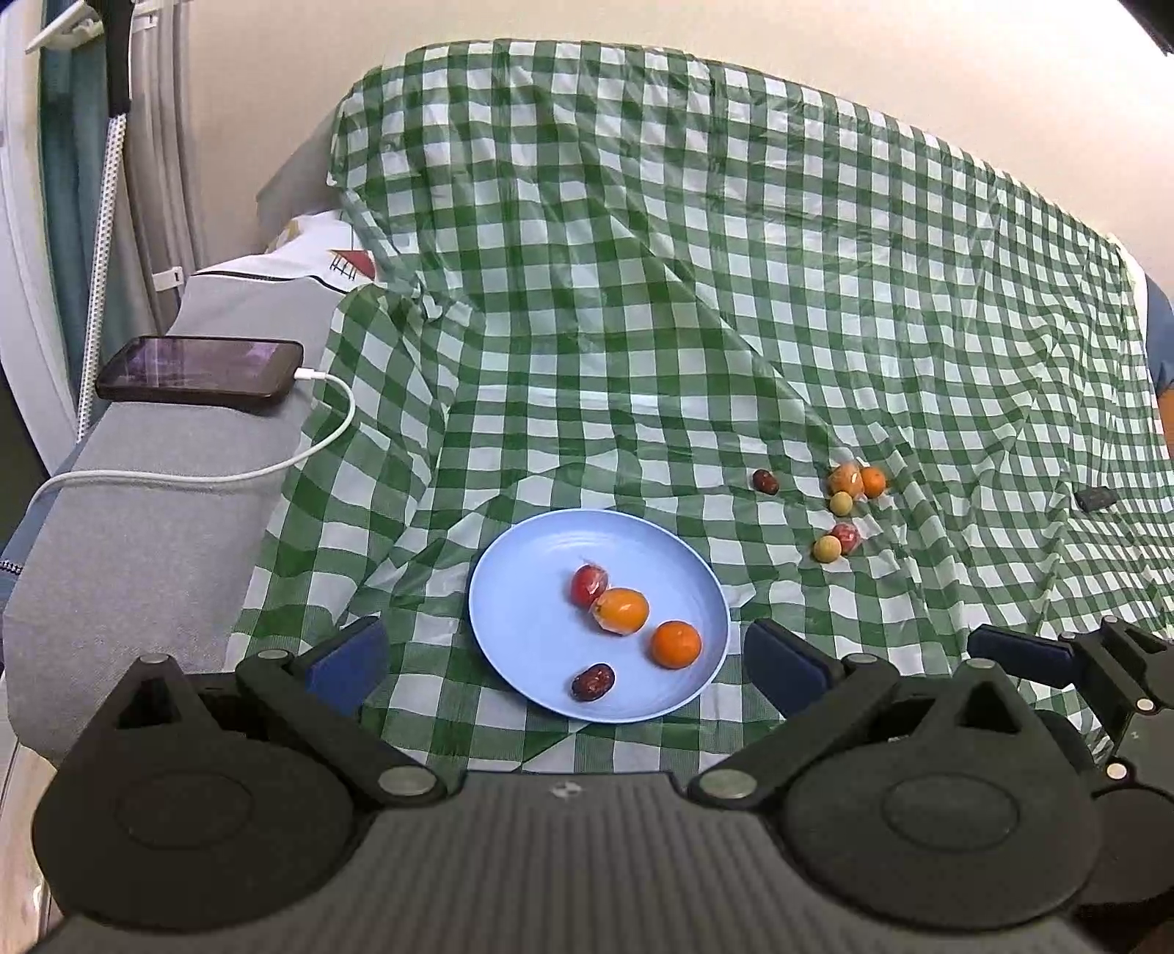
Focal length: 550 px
From where this photo was taken, how far away is the light blue plate? Answer in a sentence.
Measured from the camera, the light blue plate is 388 millimetres away.
Could you tell me the width of the light blue plate? Answer in a sentence.
For the light blue plate, the width is 197 millimetres.
Which is more close to camera, the lone date at (x=765, y=481) or the dark date at (x=593, y=682)? Answer in a sentence.
Measured from the camera, the closer of the lone date at (x=765, y=481) and the dark date at (x=593, y=682) is the dark date.
What distance separates the phone from the camera? Answer in a sentence.
The distance between the lens and the phone is 313 millimetres.
Distance between the light blue plate at (x=514, y=631) and the phone at (x=199, y=370) please
Answer in a sentence.
The vector from the light blue plate to the phone has a length of 298 millimetres.
distance camera the red wrapped fruit
Answer in a sentence.
In this image, the depth of the red wrapped fruit is roughly 407 millimetres.
